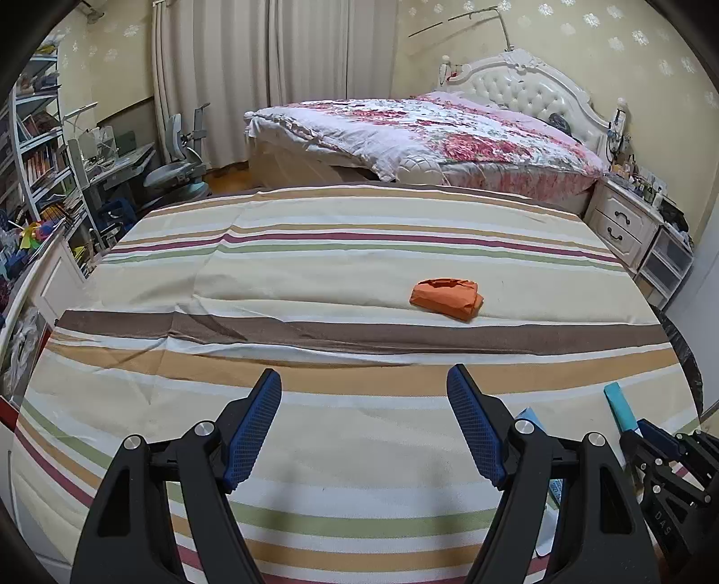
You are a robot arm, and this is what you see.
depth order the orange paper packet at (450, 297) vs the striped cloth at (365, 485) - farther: the orange paper packet
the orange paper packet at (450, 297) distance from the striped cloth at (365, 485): 15 cm
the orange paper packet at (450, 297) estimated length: 6 cm
